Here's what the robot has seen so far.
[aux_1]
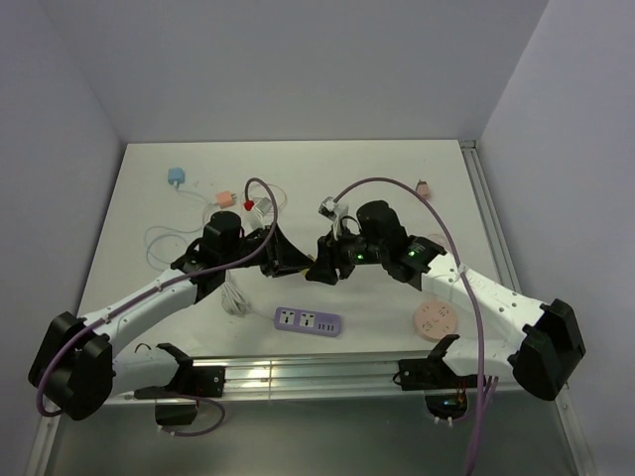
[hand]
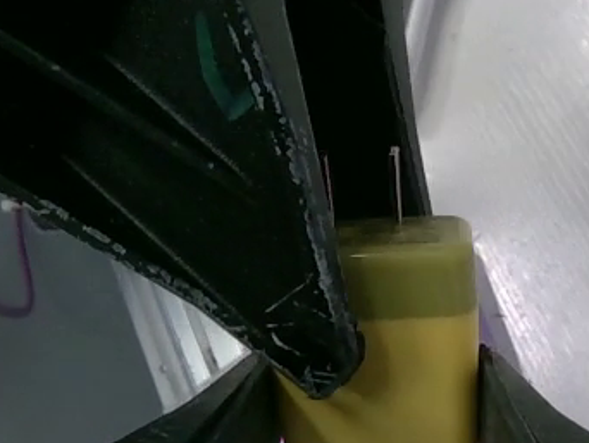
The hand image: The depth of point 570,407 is 28.4 cm.
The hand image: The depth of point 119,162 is 12.6 cm.
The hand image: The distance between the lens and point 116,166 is 12.6 cm.
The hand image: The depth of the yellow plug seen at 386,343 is 12.1 cm.
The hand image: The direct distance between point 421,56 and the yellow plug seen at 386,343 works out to 27.0 cm.
